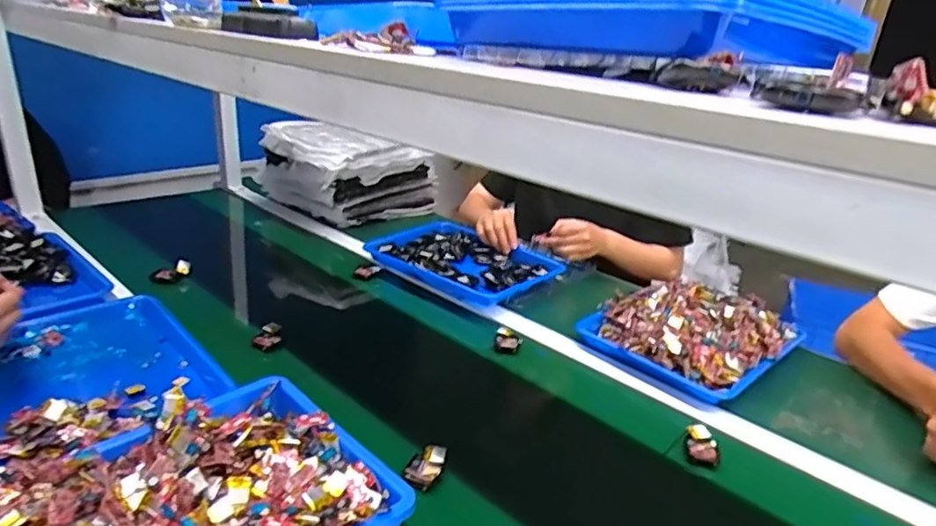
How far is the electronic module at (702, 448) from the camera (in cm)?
68.5
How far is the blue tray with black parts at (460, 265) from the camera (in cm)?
110.5
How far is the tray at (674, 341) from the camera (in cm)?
91.6
